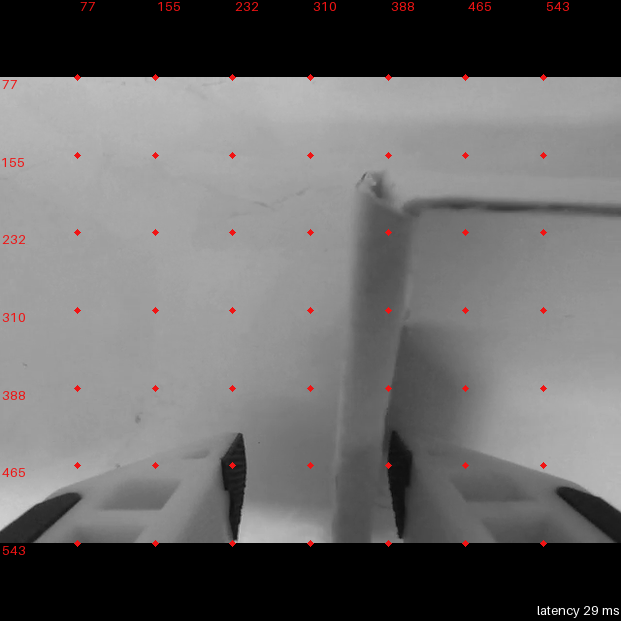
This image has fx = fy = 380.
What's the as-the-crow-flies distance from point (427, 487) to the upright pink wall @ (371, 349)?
5.1 cm

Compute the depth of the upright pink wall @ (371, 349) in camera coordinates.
11.4 cm

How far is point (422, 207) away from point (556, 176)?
4.4 cm

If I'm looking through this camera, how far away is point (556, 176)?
11.8 cm

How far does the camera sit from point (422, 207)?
11.6 cm

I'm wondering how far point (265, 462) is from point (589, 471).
9.4 cm

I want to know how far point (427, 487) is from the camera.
6.7 cm

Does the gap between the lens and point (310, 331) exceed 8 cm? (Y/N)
Y

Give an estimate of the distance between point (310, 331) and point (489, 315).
5.4 cm

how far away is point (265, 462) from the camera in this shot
11.9 cm

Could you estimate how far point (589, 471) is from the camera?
10.7 cm

